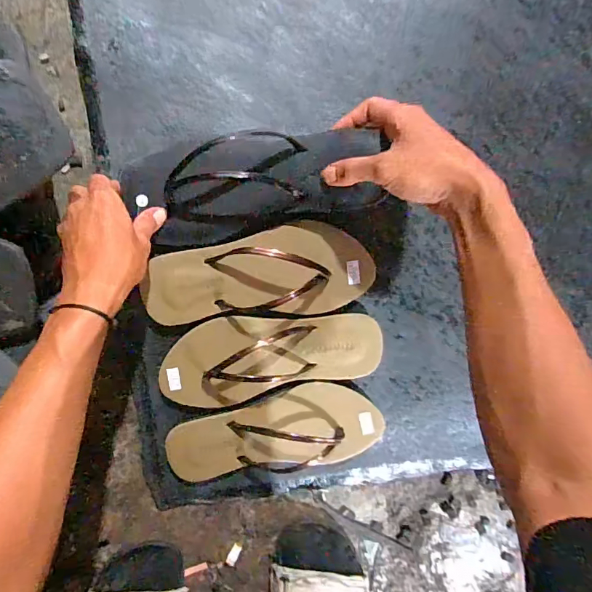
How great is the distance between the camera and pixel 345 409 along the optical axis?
498 millimetres

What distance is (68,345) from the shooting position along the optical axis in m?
0.291

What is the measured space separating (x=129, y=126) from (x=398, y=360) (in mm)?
378

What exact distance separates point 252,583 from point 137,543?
14.8 centimetres

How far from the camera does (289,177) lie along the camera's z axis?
444mm

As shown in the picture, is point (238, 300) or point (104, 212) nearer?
point (104, 212)

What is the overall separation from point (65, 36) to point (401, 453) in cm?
56.3

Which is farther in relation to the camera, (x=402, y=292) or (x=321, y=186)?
(x=402, y=292)

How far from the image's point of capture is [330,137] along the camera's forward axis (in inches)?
17.18

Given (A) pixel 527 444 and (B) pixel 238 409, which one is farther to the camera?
(B) pixel 238 409

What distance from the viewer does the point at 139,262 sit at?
360 millimetres

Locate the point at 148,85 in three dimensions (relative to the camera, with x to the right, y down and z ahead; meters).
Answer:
(-0.150, -0.208, 0.452)

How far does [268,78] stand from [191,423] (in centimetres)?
36.7

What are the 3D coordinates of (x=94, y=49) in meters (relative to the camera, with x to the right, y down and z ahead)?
(-0.198, -0.239, 0.437)

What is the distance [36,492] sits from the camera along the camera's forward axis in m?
0.252

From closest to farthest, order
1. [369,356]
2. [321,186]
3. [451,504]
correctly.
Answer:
[321,186] < [369,356] < [451,504]

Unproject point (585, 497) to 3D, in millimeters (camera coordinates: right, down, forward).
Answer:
(185, 132, 311)

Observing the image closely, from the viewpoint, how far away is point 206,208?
442 mm

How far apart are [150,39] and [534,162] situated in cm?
40.9

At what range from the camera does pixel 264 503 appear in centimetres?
51.9

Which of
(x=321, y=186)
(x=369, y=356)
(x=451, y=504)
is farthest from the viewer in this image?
(x=451, y=504)

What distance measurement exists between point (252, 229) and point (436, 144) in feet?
0.578

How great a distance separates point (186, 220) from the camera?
439 millimetres
